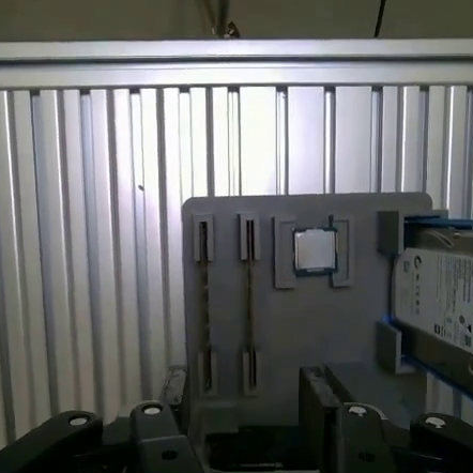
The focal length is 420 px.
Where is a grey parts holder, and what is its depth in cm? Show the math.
Position in the image: (266, 316)
Endpoints: (185, 315), (388, 310)
Apparent size = √((388 − 185)² + (315 − 310)²) = 203 px
True size ≈ 17.0 cm
Distance = focal length × true size / apparent size = 420 × 17.0 / 203 = 35.2 cm
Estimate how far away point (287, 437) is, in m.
0.32
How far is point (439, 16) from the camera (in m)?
0.38
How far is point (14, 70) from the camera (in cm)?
33.2
